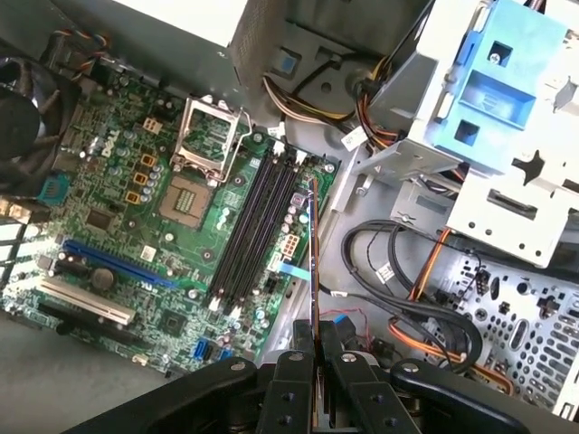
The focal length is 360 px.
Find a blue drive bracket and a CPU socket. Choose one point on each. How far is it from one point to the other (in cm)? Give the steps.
Blue drive bracket: pixel (493, 86), depth ≈ 18.4 cm
CPU socket: pixel (206, 136), depth ≈ 32.9 cm
Difference in the image plane ≈ 18.3 cm
Depth difference = 32.9 − 18.4 = 14.5 cm
Total distance = √(difference in the image plane² + depth difference²) = √(18.3² + 14.5²) = 23.3 cm
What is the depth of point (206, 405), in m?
0.094
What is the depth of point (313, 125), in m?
0.340
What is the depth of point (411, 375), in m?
0.105
